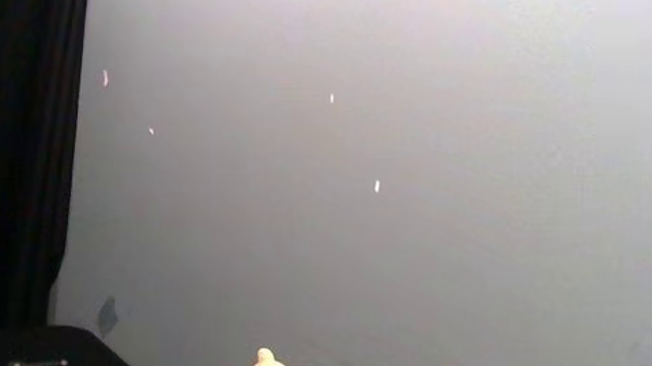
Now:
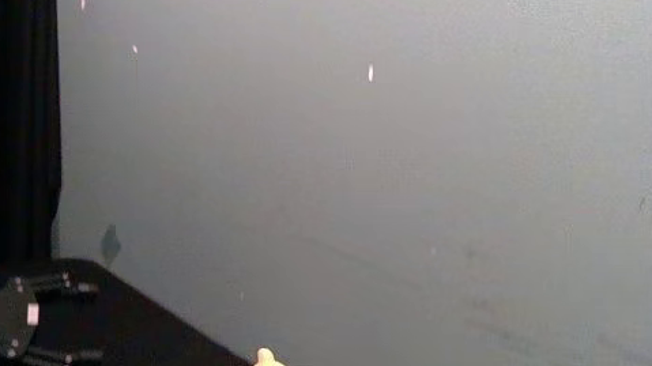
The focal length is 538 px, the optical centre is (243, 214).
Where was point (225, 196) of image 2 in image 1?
[226, 285]
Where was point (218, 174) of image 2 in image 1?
[221, 263]
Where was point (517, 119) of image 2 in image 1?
[516, 248]
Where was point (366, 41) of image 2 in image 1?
[374, 156]
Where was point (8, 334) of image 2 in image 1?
out of view
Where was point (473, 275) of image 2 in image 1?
out of view
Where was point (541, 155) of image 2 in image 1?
[537, 287]
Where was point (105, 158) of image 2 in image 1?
[111, 231]
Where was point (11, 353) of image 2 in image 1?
out of view
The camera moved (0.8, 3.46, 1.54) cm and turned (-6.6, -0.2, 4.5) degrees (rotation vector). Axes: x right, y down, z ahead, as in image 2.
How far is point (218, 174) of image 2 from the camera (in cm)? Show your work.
Match in image 1: (221, 263)
Lens distortion: small
Without the rotation = (221, 263) rotated by (6.6, 0.2, -4.5) degrees = (224, 202)
Disparity in y = 202 - 174 = 28 px
Pixels from centre = 202 - 214 = -12 px
Depth = (focal length × move down - pixels from centre × move ahead) / disparity = (538 × 3.46 - (-12) × 1.54) / 28 = (1861.48 - (-18.48)) / 28 = 1879.96 / 28 = 67.1 cm
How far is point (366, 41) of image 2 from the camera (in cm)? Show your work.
Match in image 1: (374, 156)
Lens distortion: small
Without the rotation = (374, 156) rotated by (6.6, 0.2, -4.5) degrees = (371, 82)
Disparity in y = 82 - 41 = 41 px
Pixels from centre = 82 - 214 = -132 px
Depth = (focal length × move down - pixels from centre × move ahead) / disparity = (538 × 3.46 - (-132) × 1.54) / 41 = (1861.48 - (-203.28)) / 41 = 2064.76 / 41 = 50.4 cm
